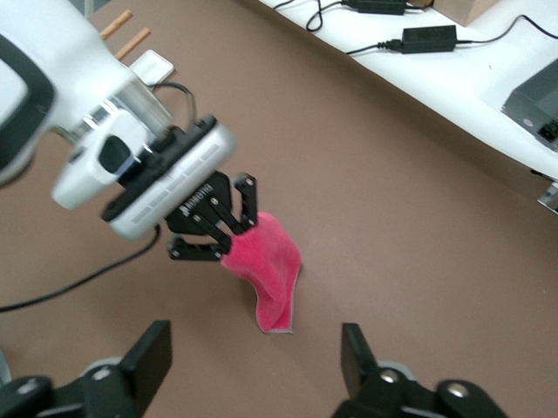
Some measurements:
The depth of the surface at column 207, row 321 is 0.591m.
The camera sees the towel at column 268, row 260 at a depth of 0.443m.
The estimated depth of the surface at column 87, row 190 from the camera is 0.280m.
